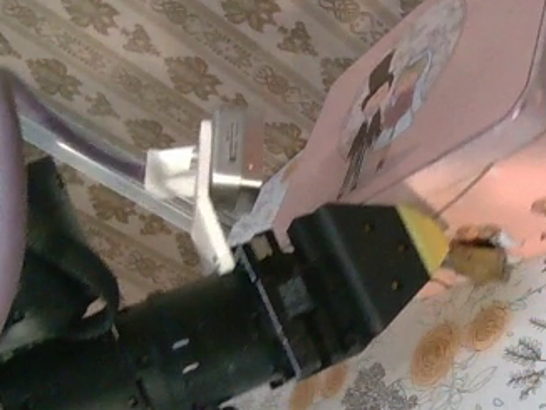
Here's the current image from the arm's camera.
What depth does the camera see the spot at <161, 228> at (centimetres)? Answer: About 99.4 centimetres.
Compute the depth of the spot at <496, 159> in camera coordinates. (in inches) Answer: Around 10.6 inches.
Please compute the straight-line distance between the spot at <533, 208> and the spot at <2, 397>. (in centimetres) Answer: It comes to 23.4 centimetres.
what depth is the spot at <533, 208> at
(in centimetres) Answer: Estimated at 29.1 centimetres.
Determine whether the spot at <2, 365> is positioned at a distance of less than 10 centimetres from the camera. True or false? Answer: false
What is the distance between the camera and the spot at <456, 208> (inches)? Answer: I'd estimate 12.0 inches.
